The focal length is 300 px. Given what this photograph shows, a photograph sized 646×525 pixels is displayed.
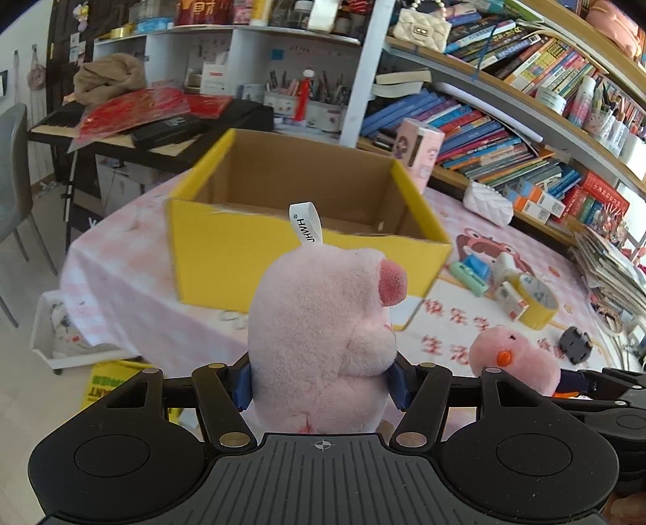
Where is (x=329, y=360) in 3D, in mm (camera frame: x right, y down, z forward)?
(2, 30, 109)

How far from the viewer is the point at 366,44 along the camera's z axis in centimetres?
53.2

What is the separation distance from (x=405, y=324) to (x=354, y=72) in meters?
0.872

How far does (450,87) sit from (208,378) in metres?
0.765

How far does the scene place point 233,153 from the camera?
0.378 m

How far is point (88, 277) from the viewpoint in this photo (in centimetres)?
32.0

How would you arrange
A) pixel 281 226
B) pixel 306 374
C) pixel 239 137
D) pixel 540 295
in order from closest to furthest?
1. pixel 306 374
2. pixel 281 226
3. pixel 239 137
4. pixel 540 295

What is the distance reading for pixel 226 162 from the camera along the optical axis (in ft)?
1.173

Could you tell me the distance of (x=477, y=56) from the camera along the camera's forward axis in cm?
51.8

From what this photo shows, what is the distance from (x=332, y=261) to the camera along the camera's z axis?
11.9 centimetres

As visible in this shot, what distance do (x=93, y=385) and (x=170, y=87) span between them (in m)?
1.028

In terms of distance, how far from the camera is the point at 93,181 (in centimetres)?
146.9

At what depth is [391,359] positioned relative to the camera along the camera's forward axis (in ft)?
0.375

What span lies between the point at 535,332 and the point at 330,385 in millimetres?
417

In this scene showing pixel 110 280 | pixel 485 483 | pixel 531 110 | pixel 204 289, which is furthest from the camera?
pixel 531 110

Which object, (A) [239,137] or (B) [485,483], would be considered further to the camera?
(A) [239,137]

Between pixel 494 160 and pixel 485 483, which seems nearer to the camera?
pixel 485 483

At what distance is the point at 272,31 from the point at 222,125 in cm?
35.6

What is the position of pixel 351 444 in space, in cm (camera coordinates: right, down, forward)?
(0.6, 3.6, 5.8)

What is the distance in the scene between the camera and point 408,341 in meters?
0.311

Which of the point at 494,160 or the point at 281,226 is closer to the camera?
the point at 281,226

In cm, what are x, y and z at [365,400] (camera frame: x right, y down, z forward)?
(1.6, 4.7, 11.1)

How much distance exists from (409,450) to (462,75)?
850 millimetres
